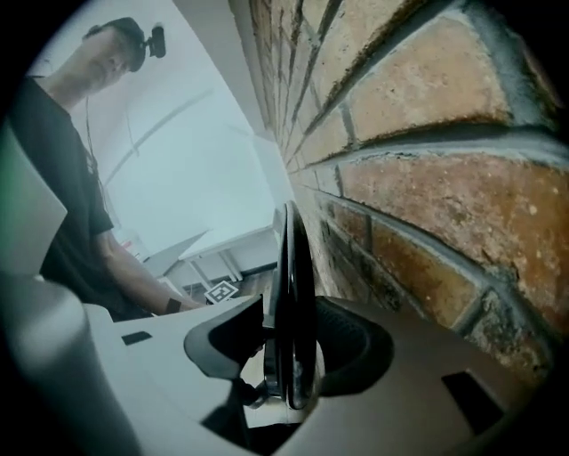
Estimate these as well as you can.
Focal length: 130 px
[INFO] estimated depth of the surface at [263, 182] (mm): 1141
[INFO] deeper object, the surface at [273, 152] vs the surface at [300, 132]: surface at [273, 152]
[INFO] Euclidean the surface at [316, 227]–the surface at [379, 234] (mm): 372
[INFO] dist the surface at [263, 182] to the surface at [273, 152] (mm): 267
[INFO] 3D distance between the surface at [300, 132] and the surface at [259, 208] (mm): 1022
